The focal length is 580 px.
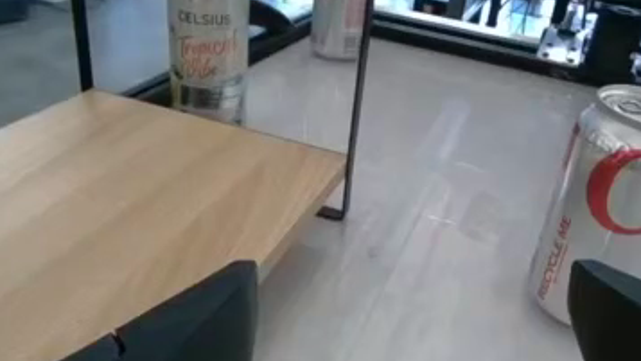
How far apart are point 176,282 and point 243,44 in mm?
251

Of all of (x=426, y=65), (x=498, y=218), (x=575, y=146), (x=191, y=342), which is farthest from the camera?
(x=426, y=65)

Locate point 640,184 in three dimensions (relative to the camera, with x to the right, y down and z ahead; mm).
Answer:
(143, 2, 250)

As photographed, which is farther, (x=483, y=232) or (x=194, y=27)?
(x=194, y=27)

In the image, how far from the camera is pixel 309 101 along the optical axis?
53.6 centimetres

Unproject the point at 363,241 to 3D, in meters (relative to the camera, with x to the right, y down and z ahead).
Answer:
(0.026, 0.036, 0.344)

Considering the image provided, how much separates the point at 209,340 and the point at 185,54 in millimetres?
367

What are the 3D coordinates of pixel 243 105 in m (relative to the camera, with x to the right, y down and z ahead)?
(-0.060, -0.059, 0.463)

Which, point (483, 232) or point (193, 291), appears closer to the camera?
point (193, 291)

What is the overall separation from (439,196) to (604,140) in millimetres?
151

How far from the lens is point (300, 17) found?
0.71 m

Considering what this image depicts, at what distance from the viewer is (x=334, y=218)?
364 mm

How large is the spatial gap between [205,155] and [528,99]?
370 mm

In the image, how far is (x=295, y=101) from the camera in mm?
534

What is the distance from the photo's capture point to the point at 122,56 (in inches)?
101.88

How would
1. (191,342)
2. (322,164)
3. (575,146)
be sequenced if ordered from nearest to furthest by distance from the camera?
(191,342), (575,146), (322,164)

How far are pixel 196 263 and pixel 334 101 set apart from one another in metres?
0.32

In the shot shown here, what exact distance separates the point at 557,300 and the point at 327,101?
0.993ft

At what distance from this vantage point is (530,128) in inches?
19.94

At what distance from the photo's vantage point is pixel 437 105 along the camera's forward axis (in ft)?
1.78

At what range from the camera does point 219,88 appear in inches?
17.33

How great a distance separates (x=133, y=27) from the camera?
2.93 m

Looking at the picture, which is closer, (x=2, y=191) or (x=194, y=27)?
(x=2, y=191)
